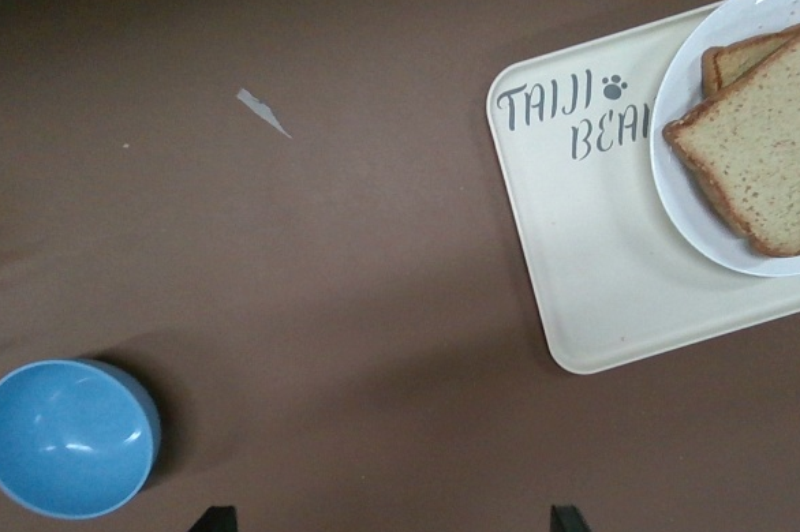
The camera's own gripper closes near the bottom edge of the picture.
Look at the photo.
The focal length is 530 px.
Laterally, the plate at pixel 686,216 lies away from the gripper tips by 22 cm to the right.
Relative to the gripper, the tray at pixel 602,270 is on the right.
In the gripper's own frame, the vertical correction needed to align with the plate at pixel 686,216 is 12 cm up.
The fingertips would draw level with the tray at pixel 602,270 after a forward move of 30 cm.
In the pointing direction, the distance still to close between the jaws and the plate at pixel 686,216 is 27 cm.
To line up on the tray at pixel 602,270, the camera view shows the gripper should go up.
